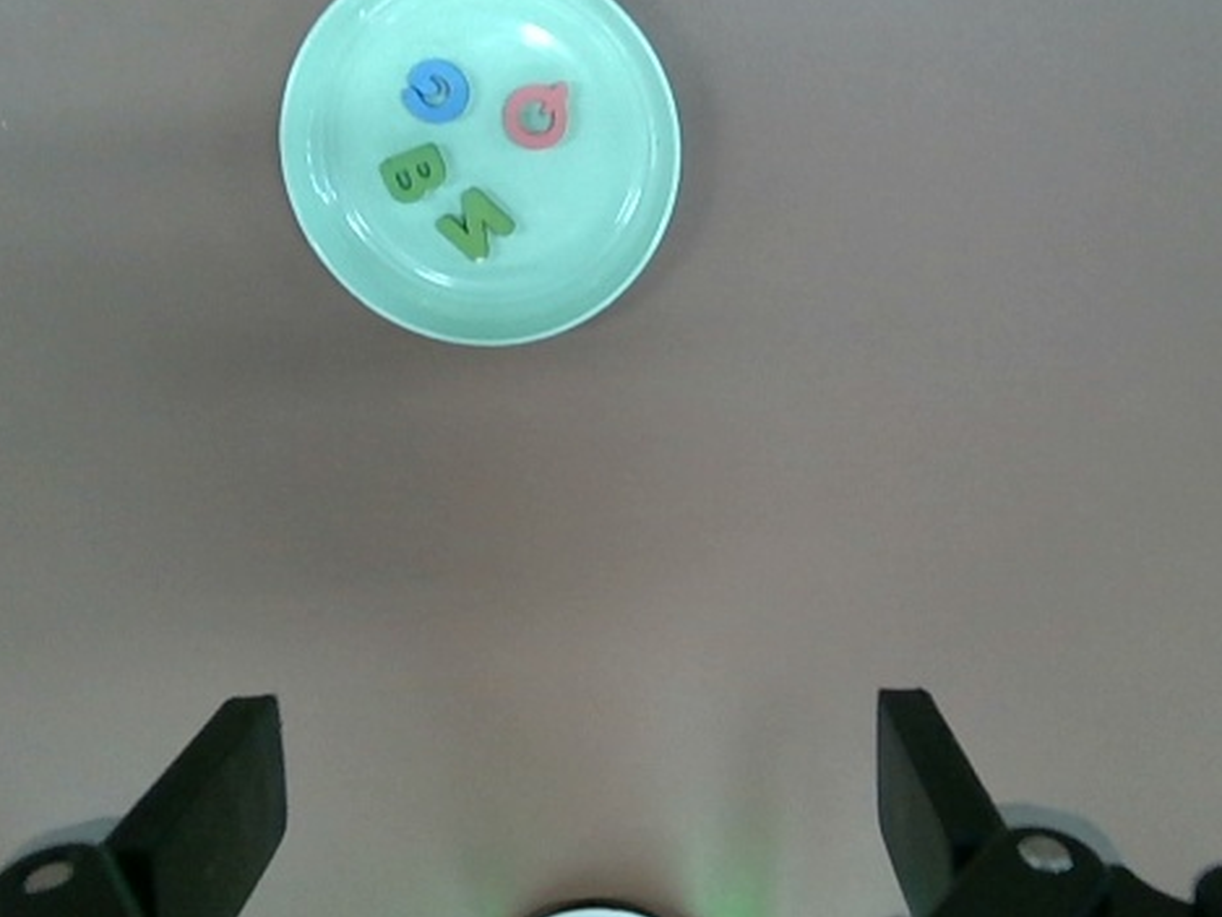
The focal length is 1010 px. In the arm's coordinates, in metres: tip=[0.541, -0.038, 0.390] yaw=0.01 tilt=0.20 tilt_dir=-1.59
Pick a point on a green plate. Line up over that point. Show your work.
Green plate: pixel (480, 131)
Where the gripper would land: (622, 228)
Offset right in the picture ≈ -0.072 m
Offset up in the picture ≈ 0.051 m
Picture right, in the arm's axes = (cos(yaw), sin(yaw)) = (cos(0.01), sin(0.01)) = (1.000, 0.010)
Picture up, in the arm's axes = (-sin(yaw), cos(yaw)) = (-0.010, 1.000)
Move = offset right * picture right + offset up * picture up = -0.072 * (1.000, 0.010) + 0.051 * (-0.010, 1.000) = (-0.073, 0.050) m
Target = tip + move = (0.541, -0.038) + (-0.073, 0.050) = (0.468, 0.012) m
Distance to move = sqrt((-0.073)^2 + 0.050^2) = 0.088 m
Lined up before moving (within 0.02 m)? 0.088 >= 0.02, so no
